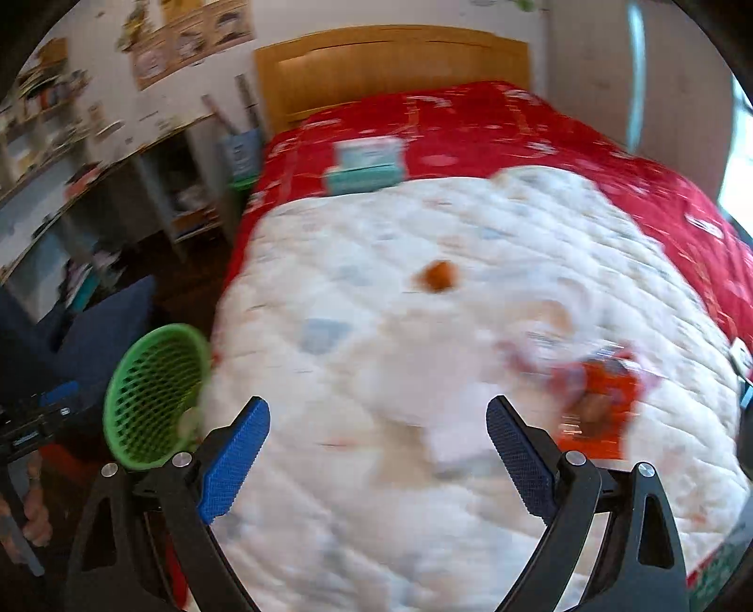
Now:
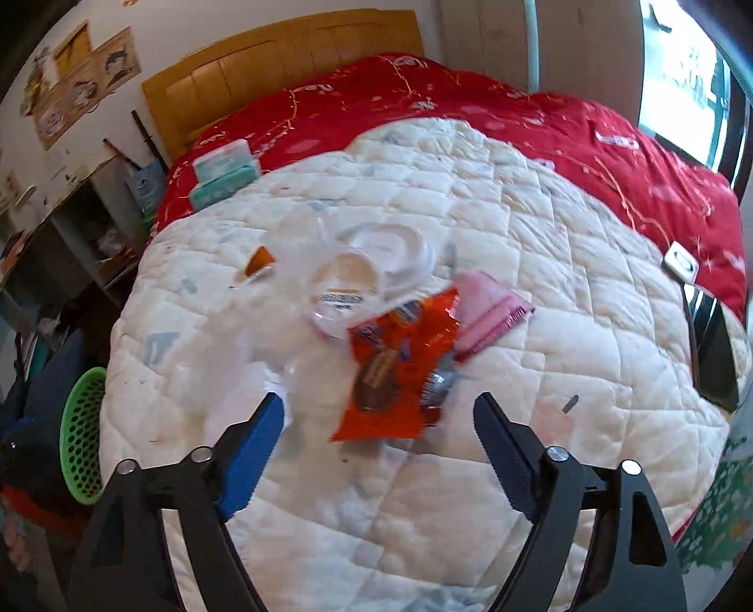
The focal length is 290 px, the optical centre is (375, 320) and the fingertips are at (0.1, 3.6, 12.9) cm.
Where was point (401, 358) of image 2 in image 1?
[613, 402]
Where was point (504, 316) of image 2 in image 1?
[650, 380]
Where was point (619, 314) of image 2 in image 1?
[701, 392]
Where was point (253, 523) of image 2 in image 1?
[462, 535]
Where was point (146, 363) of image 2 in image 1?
[304, 350]
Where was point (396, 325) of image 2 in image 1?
[602, 375]
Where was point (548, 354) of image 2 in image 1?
[670, 413]
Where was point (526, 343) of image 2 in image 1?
[658, 403]
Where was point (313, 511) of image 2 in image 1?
[518, 523]
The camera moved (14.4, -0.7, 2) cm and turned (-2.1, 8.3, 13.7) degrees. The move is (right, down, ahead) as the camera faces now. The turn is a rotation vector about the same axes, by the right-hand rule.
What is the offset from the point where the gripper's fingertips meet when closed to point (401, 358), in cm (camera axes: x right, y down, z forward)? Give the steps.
Match in image 1: (613, 402)
Lens distortion: too large to triangulate
Depth ≈ 15.7 cm
Right of the camera = (x - centre x) · depth / focal length = (401 - 375) · 15.7 / 290 = 1.4 cm
Down from the camera = (y - centre y) · depth / focal length = (358 - 320) · 15.7 / 290 = 2.1 cm
From the fingertips = (right, down, depth) - fingertips = (1.4, 2.1, 15.7) - (0.1, 3.6, 12.9) = (1.3, -1.5, 2.8) cm
If I closed now, would that point be between the fingertips? no
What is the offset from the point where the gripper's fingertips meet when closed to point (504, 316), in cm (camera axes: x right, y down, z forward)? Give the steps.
Match in image 1: (650, 380)
Lens distortion: too large to triangulate
Depth ≈ 19.1 cm
Right of the camera ≈ 9.1 cm
Down from the camera ≈ -0.3 cm
From the fingertips = (right, down, depth) - fingertips = (9.1, -0.3, 19.1) - (0.1, 3.6, 12.9) = (9.0, -3.9, 6.2) cm
If I closed now, would that point be between the fingertips? no
